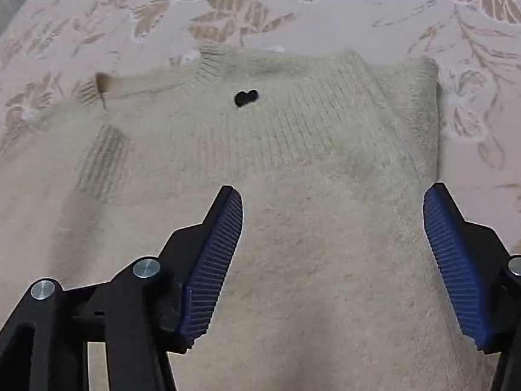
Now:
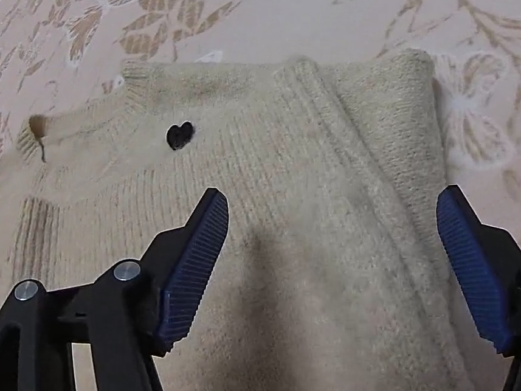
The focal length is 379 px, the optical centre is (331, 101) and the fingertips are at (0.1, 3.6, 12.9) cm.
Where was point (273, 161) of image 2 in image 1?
[325, 115]
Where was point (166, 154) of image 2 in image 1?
[233, 110]
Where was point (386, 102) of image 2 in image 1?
[406, 83]
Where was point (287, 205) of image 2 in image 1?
[337, 142]
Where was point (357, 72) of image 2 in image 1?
[387, 69]
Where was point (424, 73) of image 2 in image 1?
[432, 72]
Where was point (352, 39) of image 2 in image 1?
[384, 50]
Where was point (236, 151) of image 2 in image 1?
[295, 109]
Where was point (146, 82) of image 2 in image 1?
[222, 58]
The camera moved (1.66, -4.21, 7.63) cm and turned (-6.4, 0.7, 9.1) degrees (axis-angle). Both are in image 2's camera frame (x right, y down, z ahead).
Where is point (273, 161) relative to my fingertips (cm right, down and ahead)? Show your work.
Match in image 1: (325, 115)
Lens distortion: small
Without the rotation = (325, 115) rotated by (6.4, -0.7, -9.1) degrees = (319, 74)
Shift in y = 74 - 161 = -87 px
Pixels from centre = 74 - 101 = -27 px
Depth = (focal length · move down - pixels from centre · move ahead) / shift = (379 · (-4.21) - (-27) · 7.63) / (-87) = (-1595.59 - (-206.01)) / (-87) = -1389.58 / (-87) = 16.0 cm
Right of the camera = (x - centre x) · depth / focal length = (273 - 331) · 16.0 / 379 = -2.4 cm
Down from the camera = (y - centre y) · depth / focal length = (161 - 101) · 16.0 / 379 = 2.5 cm
Offset = (right, down, depth) - fingertips = (-2.4, 2.5, 16.0) - (0.1, 3.6, 12.9) = (-2.5, -1.1, 3.1) cm
Between the fingers? no
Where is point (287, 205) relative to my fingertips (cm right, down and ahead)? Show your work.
Match in image 1: (337, 142)
Lens distortion: small
Without the rotation = (337, 142) rotated by (6.4, -0.7, -9.1) degrees = (335, 99)
Shift in y = 99 - 205 = -106 px
Pixels from centre = 99 - 101 = -2 px
Depth = (focal length · move down - pixels from centre · move ahead) / shift = (379 · (-4.21) - (-2) · 7.63) / (-106) = (-1595.59 - (-15.26)) / (-106) = -1580.33 / (-106) = 14.9 cm
Right of the camera = (x - centre x) · depth / focal length = (287 - 331) · 14.9 / 379 = -1.7 cm
Down from the camera = (y - centre y) · depth / focal length = (205 - 101) · 14.9 / 379 = 4.1 cm
Offset = (right, down, depth) - fingertips = (-1.7, 4.1, 14.9) - (0.1, 3.6, 12.9) = (-1.8, 0.5, 2.0) cm
Between the fingers? no
